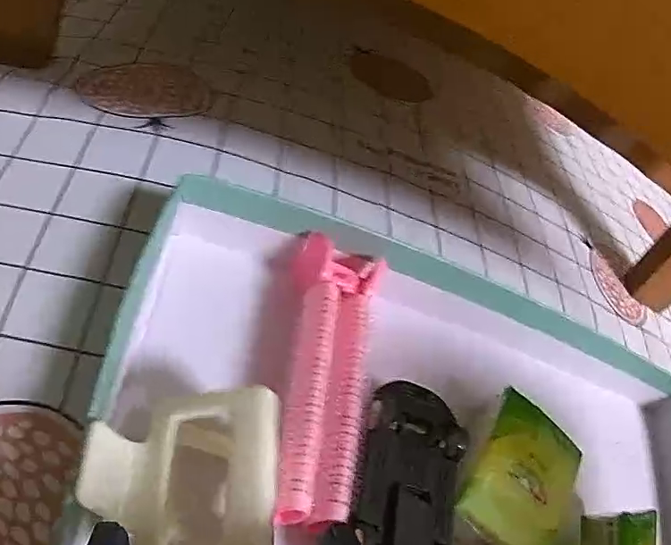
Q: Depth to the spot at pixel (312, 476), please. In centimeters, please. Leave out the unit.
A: 14.7
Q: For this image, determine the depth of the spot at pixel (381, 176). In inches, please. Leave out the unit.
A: 11.6
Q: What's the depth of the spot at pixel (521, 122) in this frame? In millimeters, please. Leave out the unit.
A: 442
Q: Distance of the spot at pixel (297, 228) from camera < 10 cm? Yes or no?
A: No.
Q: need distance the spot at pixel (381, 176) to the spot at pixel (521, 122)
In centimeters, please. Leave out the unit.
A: 21.6
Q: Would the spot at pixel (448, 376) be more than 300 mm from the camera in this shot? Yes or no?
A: No.
